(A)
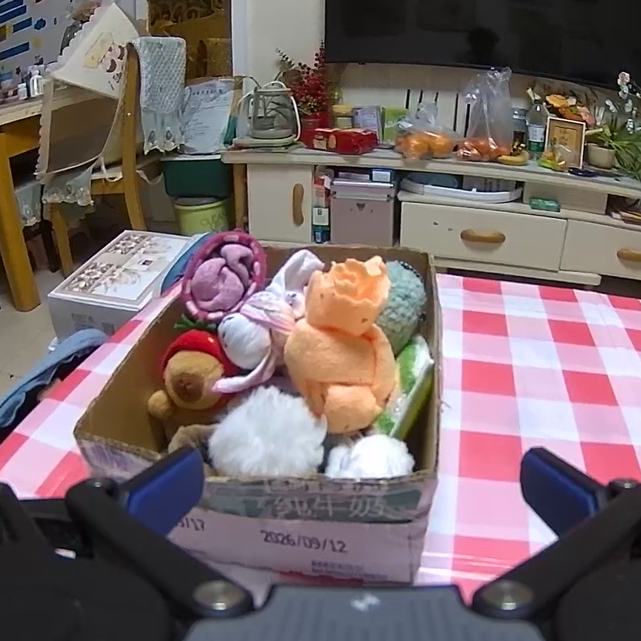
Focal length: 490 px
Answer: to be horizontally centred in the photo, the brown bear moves right.
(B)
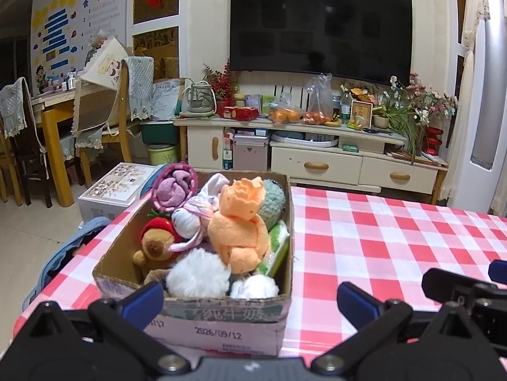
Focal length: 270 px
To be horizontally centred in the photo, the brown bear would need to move right.
